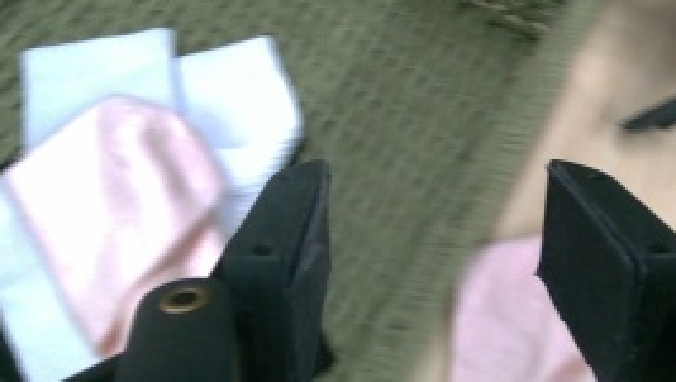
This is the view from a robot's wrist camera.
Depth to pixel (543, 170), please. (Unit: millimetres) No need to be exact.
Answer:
294
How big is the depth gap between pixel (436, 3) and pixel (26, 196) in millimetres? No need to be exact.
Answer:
78
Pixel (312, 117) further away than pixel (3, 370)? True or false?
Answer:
True
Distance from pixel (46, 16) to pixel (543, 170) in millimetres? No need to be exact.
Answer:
272
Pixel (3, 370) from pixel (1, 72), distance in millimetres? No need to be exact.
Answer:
141
